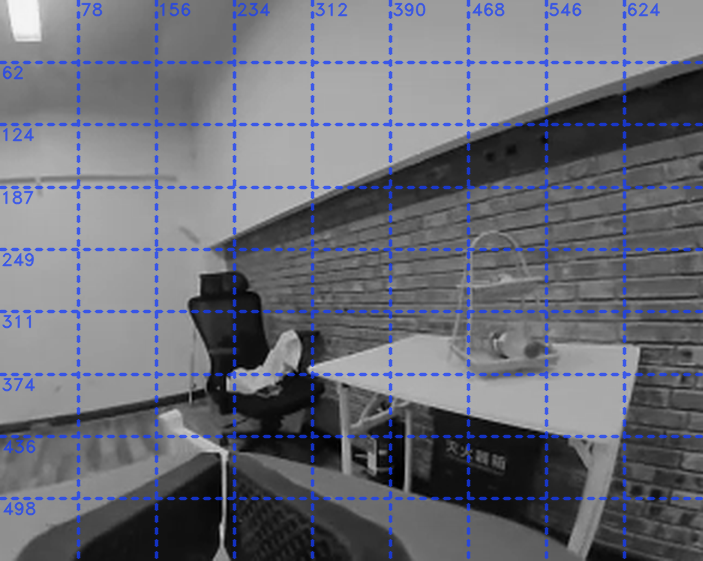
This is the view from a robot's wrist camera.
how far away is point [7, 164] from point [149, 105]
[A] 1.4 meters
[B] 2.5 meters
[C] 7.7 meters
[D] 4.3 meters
A
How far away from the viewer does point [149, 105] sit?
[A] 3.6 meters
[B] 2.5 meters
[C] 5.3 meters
B
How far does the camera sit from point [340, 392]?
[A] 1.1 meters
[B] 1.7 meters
A
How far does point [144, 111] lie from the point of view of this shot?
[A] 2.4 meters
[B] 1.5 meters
A
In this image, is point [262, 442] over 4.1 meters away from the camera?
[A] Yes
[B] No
B
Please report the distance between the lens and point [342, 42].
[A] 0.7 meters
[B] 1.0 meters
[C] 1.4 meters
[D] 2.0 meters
C
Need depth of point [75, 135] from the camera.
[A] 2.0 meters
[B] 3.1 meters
A
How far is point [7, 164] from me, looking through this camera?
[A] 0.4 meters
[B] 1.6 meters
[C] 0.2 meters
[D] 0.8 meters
B
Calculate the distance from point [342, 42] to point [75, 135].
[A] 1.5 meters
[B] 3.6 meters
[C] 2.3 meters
C
